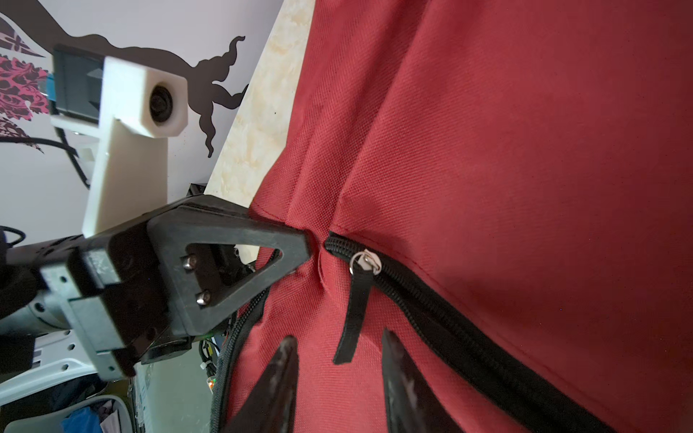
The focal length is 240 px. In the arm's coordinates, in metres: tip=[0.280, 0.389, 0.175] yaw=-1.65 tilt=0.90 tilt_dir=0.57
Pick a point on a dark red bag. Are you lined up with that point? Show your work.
Dark red bag: at (489, 152)
Where the gripper would land if lowered vertically: (391, 326)
Error right in the picture ≈ 0.054 m
Error up in the picture ≈ 0.077 m
Picture right, in the arm's axes = (cos(yaw), sin(yaw)) = (cos(-1.65), sin(-1.65)) = (-0.079, -0.997)
Picture up, in the arm's axes = (-sin(yaw), cos(yaw)) = (0.997, -0.079)
Move = error right × picture right + error up × picture up = 0.054 × (-0.079, -0.997) + 0.077 × (0.997, -0.079) = (0.073, -0.060) m
Goal = tip + move = (0.280, 0.389) + (0.073, -0.060) = (0.353, 0.329) m
Distance to move = √(0.073² + (-0.060)²) = 0.094 m
Lined up (within 0.02 m)? 0.094 ≥ 0.02, so no
